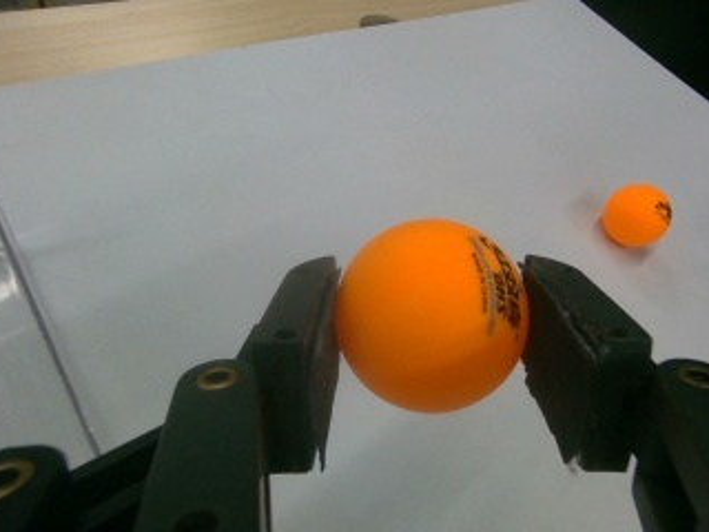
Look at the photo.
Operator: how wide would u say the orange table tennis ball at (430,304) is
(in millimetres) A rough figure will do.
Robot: About 33 millimeters across.
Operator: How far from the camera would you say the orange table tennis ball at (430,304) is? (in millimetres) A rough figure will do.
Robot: The orange table tennis ball at (430,304) sits about 74 millimeters away.
